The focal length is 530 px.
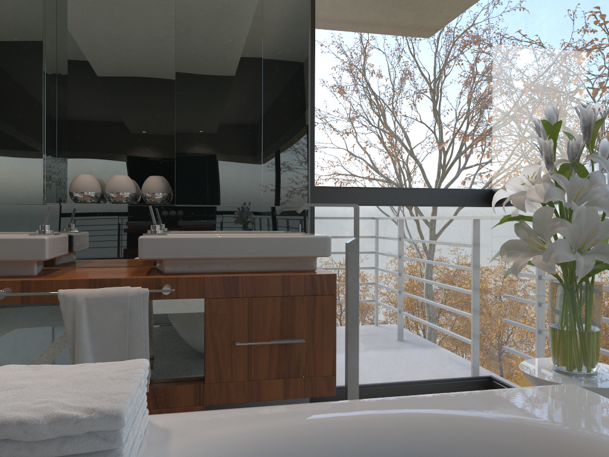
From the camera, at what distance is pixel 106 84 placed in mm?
2527

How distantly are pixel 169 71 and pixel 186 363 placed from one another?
142cm

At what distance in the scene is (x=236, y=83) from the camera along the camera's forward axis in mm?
2428

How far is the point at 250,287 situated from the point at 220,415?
0.90m

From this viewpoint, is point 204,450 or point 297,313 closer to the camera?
point 204,450

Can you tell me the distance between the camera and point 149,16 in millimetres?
2568

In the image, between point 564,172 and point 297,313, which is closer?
point 564,172

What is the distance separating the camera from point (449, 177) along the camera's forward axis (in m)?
5.36

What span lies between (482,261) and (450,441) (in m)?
4.48

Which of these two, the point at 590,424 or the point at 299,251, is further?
the point at 299,251

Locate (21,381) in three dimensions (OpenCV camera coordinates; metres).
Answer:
(-0.50, 0.28, 0.94)

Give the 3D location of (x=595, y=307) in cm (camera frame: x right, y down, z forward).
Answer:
(81, 24, 147)

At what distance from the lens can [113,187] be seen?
2.36 metres

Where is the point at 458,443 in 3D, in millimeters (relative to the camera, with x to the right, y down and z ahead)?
(311, 442, 1061)

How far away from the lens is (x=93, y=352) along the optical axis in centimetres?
179

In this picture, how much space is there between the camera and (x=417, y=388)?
2.67m

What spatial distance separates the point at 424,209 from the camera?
523 centimetres

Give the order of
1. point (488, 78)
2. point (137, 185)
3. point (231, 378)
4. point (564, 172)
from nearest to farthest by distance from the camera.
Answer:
point (564, 172)
point (231, 378)
point (137, 185)
point (488, 78)

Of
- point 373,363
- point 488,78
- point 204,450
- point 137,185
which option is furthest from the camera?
point 488,78

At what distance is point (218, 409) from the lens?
245cm

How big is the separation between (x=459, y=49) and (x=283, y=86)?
72.2 feet

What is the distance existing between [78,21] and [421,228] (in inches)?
140

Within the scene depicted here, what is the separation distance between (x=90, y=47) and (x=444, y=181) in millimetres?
3733
